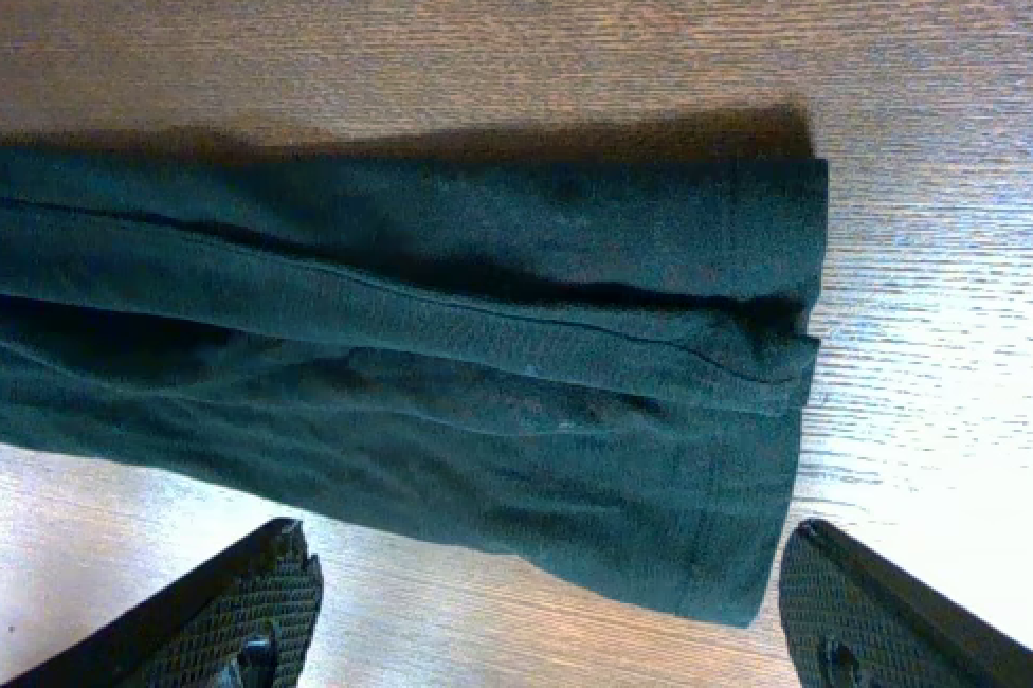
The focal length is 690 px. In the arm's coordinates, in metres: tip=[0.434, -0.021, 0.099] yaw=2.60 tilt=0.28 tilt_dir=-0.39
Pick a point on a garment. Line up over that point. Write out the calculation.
Garment: pixel (475, 356)
Going straight down, the gripper lands at: (644, 294)
Error right in the image ≈ -0.044 m
Error up in the image ≈ -0.023 m
Image right, in the arm's axes = (cos(yaw), sin(yaw)) = (cos(2.60), sin(2.60)) = (-0.857, 0.516)
Image up, in the arm's axes = (-sin(yaw), cos(yaw)) = (-0.516, -0.857)
Move = error right × image right + error up × image up = -0.044 × (-0.857, 0.516) + (-0.023) × (-0.516, -0.857) = (0.050, -0.003) m
Target = tip + move = (0.434, -0.021) + (0.050, -0.003) = (0.484, -0.024) m
Length of the move = √(0.050² + (-0.003)²) = 0.050 m
Lined up to begin with (within 0.02 m)? 0.050 ≥ 0.02, so no
